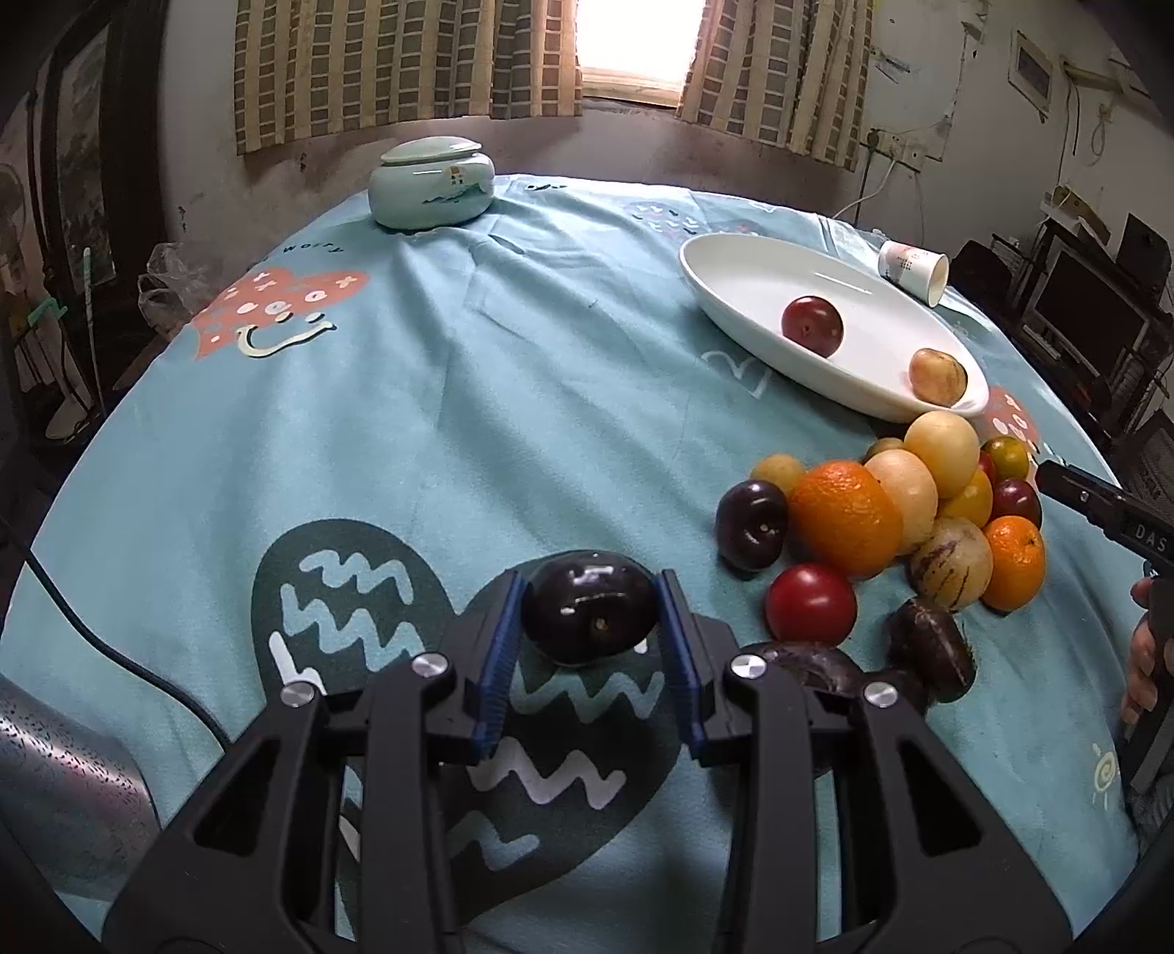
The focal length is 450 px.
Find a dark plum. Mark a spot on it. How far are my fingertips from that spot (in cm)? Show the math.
Where the fingertips would meet: pixel (585, 582), depth ≈ 13.1 cm
Dark plum: pixel (588, 607), depth ≈ 10.5 cm
Ahead = object depth − fingertip depth = 10.5 − 13.1 = -2.6 cm
Right of the fingertips ≈ 0.1 cm
Down from the fingertips ≈ 0.0 cm
Total distance = √(ahead² + right² + down²) = √((-2.6)² + 0.1² + 0.0²) = 2.6 cm
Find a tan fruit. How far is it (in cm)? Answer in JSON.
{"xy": [902, 475], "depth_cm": 15.1}
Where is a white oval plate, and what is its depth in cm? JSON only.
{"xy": [743, 279], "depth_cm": 33.6}
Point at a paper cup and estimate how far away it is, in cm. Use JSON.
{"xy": [919, 273], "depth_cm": 39.2}
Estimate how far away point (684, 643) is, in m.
0.086
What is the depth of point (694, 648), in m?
0.084
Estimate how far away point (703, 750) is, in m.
0.063
